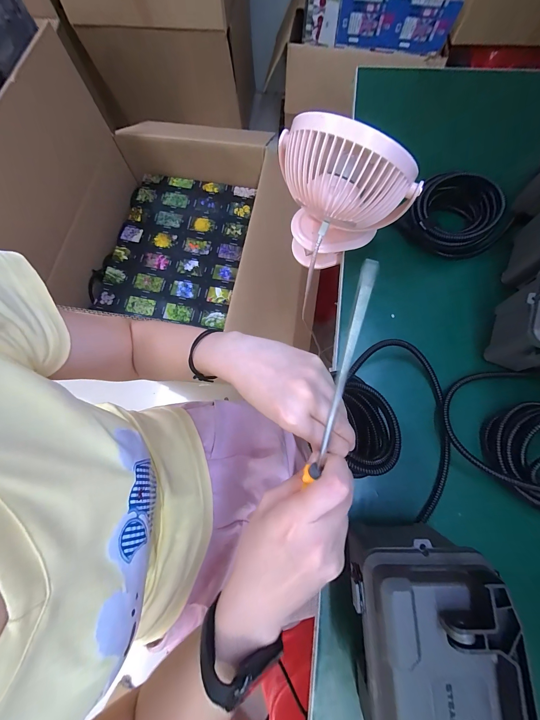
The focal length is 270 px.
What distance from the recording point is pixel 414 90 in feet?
1.767

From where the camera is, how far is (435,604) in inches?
7.14

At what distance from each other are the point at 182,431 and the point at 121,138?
85.2 cm

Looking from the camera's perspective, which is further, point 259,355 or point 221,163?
point 221,163

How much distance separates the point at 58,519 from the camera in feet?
0.550

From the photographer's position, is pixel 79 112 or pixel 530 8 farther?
pixel 530 8

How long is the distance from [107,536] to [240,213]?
2.719 ft

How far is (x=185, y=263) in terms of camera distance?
30.22 inches

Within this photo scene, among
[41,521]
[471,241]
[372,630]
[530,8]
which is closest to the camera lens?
[41,521]

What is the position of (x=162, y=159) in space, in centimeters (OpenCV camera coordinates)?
(-31.5, -58.3, 79.7)

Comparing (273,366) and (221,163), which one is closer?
(273,366)

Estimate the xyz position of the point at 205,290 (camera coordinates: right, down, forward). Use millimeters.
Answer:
(-177, -192, 749)

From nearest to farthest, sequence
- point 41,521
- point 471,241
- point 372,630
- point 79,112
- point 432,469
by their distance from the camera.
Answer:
point 41,521, point 372,630, point 432,469, point 471,241, point 79,112

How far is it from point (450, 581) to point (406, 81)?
78.2 cm

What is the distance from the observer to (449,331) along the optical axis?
0.366 meters

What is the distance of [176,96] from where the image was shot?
1.227 meters

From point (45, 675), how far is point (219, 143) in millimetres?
963

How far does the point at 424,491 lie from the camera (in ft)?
1.012

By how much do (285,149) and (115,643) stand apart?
471 mm

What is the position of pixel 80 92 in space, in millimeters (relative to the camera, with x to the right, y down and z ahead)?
(-460, -651, 665)

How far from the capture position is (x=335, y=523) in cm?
19.2

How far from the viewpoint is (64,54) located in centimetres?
60.5

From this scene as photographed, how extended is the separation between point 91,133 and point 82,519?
37.55 inches
